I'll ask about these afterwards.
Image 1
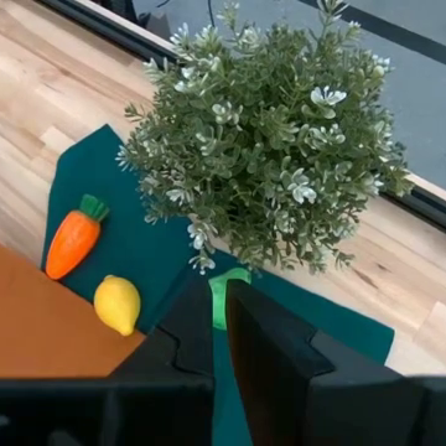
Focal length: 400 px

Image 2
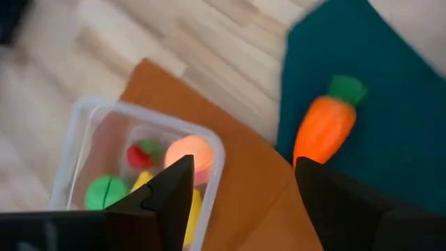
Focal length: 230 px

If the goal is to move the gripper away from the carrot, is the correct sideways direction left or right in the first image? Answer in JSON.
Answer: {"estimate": "right"}
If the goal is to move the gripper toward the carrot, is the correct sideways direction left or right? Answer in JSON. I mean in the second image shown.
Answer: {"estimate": "right"}
